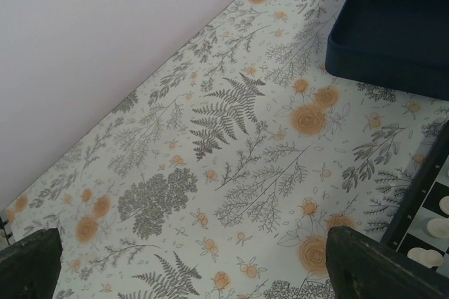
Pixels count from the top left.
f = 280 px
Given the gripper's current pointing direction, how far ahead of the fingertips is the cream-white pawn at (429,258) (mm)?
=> 127
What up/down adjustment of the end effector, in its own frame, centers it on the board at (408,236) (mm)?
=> 135 down
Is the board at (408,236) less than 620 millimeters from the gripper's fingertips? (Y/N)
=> Y
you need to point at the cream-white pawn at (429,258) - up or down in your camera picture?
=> down
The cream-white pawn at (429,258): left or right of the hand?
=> right
